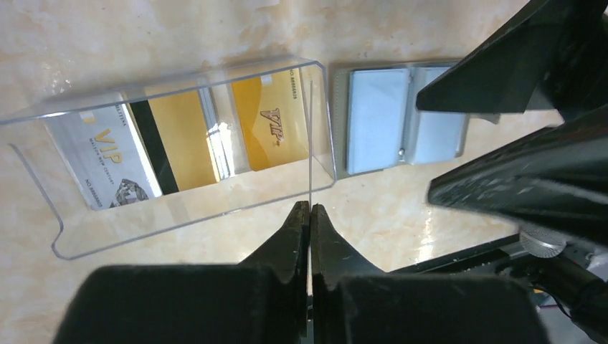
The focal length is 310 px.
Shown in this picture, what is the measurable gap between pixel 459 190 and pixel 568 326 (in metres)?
0.708

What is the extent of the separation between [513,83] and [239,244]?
0.862ft

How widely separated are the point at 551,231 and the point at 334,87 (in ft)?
0.644

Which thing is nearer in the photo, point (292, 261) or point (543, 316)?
point (292, 261)

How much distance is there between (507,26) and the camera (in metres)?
0.160

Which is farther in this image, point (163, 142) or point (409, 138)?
point (409, 138)

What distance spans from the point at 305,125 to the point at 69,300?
269 millimetres

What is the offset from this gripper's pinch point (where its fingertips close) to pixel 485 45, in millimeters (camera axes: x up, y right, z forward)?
(86, 93, 13)

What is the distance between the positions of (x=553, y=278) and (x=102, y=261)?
58.3cm

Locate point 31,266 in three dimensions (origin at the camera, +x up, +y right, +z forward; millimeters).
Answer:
(-80, -235, 259)

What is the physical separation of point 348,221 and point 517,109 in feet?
0.662

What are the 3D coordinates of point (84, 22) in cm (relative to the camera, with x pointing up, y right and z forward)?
(10.0, -15.0, 20.5)

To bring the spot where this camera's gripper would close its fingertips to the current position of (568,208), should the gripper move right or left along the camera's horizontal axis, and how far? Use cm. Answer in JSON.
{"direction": "right", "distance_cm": 10.2}

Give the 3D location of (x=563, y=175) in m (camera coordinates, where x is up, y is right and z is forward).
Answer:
(-0.001, 0.092, 0.110)

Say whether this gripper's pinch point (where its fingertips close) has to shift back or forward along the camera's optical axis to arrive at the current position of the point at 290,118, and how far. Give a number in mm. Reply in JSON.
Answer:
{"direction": "forward", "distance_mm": 117}

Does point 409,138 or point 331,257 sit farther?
point 409,138

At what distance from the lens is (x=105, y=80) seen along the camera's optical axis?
8.70 inches

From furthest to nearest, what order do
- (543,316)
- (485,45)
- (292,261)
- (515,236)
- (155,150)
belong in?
1. (543,316)
2. (515,236)
3. (155,150)
4. (485,45)
5. (292,261)

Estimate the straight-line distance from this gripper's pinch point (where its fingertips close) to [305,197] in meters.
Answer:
0.164

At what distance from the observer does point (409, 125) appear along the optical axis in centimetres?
30.1

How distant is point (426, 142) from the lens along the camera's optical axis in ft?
1.020

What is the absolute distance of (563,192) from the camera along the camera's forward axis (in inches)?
4.51

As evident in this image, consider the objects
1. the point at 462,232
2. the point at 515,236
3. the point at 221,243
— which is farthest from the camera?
the point at 515,236

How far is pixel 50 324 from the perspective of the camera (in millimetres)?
286

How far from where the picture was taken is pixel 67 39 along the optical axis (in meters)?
0.206

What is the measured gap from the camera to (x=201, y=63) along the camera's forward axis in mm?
236

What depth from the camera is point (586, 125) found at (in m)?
0.099
